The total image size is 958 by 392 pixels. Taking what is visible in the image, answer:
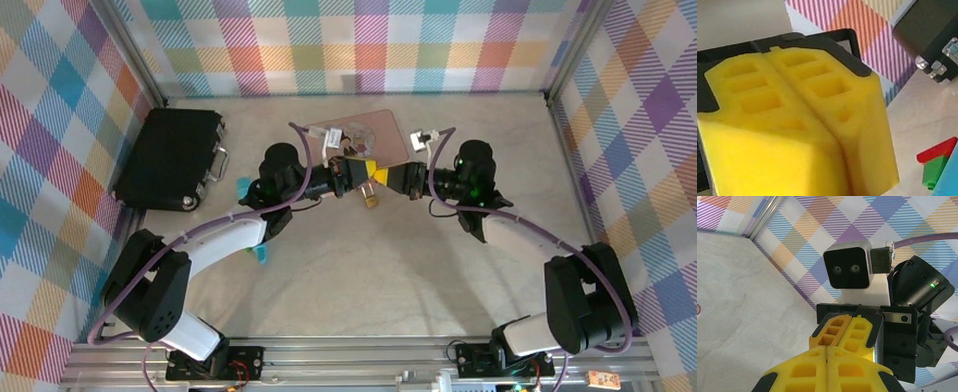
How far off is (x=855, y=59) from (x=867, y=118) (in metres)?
0.035

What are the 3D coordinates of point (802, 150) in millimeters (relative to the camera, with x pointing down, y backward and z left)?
(11, -83, 5)

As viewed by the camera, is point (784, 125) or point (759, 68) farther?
point (759, 68)

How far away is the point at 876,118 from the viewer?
95 mm

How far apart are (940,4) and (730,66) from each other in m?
0.539

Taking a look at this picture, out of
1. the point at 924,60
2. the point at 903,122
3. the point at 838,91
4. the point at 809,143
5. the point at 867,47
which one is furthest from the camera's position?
the point at 867,47

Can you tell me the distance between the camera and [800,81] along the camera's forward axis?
109 millimetres

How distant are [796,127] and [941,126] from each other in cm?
47.8

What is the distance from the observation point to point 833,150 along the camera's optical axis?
82mm

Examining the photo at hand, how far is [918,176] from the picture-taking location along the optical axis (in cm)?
51.6

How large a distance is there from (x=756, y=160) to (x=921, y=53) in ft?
1.637

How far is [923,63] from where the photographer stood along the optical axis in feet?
1.825

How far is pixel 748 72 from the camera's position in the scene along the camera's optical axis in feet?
0.384

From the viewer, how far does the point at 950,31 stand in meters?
0.537

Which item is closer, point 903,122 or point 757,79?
point 757,79

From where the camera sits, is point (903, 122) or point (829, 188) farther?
point (903, 122)

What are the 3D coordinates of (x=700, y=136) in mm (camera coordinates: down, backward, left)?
(9, -97, 30)

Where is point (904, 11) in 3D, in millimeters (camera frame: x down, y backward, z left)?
(-165, -742, -147)

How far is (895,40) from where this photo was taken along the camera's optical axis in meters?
0.757

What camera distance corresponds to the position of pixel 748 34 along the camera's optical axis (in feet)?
0.525

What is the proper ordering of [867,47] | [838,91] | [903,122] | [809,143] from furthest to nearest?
1. [867,47]
2. [903,122]
3. [838,91]
4. [809,143]

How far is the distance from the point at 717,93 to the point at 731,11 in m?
0.058
